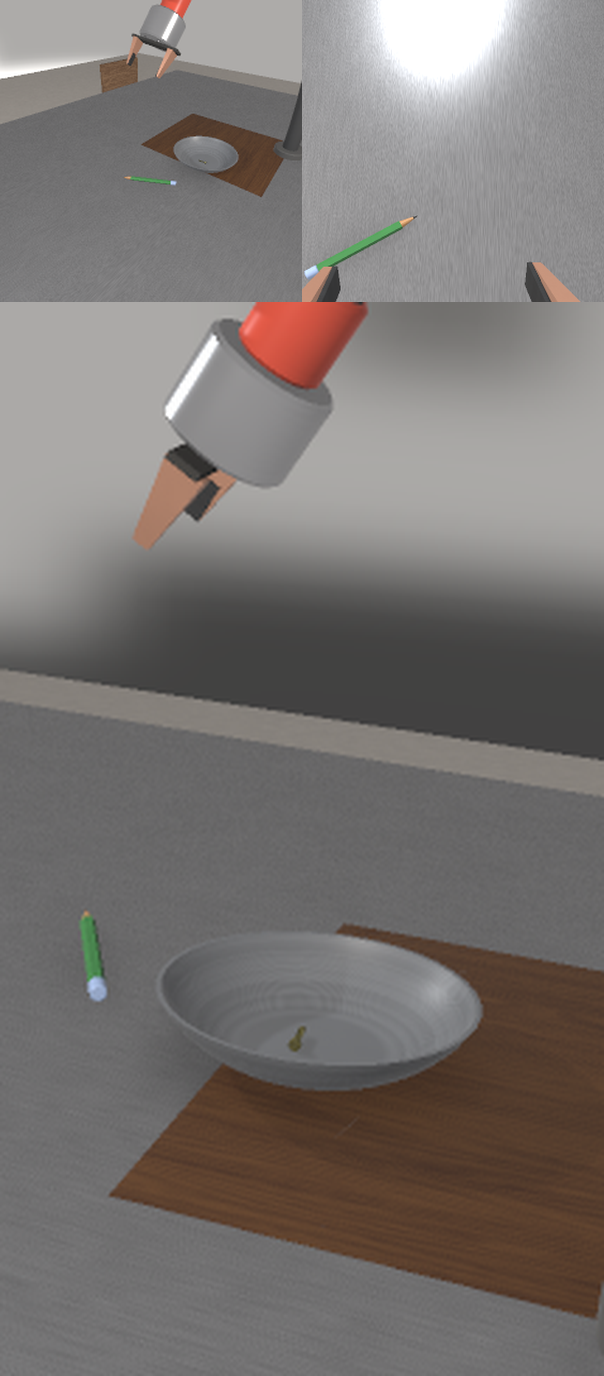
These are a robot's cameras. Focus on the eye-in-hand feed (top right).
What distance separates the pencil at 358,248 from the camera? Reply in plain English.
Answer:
The image puts the pencil at 358,248 at a depth of 37.9 cm.
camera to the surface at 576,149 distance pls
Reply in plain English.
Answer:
The distance from the camera to the surface at 576,149 is 49.7 cm.
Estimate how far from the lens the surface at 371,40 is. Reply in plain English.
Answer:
The surface at 371,40 lies at roughly 48.0 cm from the camera.
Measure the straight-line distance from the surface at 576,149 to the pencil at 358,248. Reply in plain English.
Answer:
Measured in 3D, the distance from the surface at 576,149 to the pencil at 358,248 is 33.8 cm.
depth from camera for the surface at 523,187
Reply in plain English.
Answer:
The camera is separated from the surface at 523,187 by 46.0 cm.
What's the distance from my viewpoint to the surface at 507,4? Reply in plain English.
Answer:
The image puts the surface at 507,4 at a depth of 55.0 cm.
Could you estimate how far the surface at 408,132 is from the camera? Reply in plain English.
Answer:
The surface at 408,132 appears at a camera distance of 44.9 cm.
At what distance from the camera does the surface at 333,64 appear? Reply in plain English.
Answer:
Looking through the camera, the surface at 333,64 is about 45.6 cm away.
